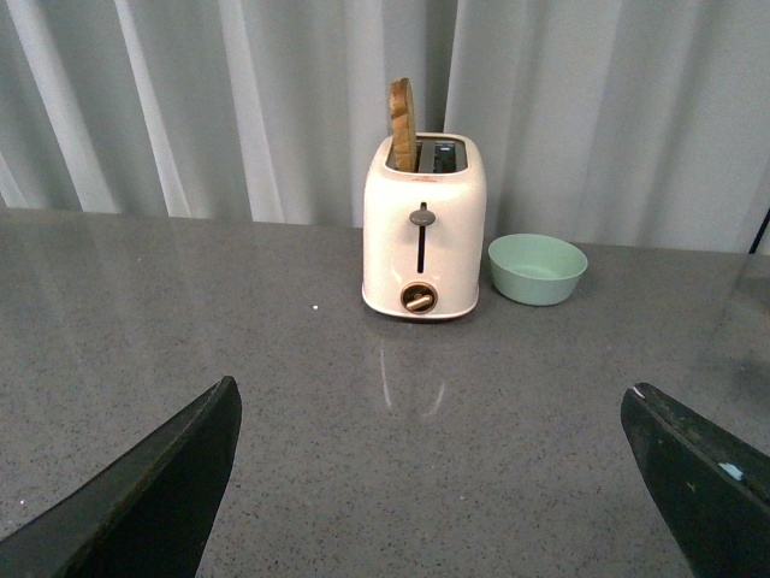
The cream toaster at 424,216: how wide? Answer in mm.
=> 121 mm.
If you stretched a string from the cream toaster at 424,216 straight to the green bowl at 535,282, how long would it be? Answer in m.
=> 0.180 m.
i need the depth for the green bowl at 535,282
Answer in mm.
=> 552 mm.
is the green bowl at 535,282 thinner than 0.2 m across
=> Yes.
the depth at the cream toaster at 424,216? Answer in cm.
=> 45.0 cm.
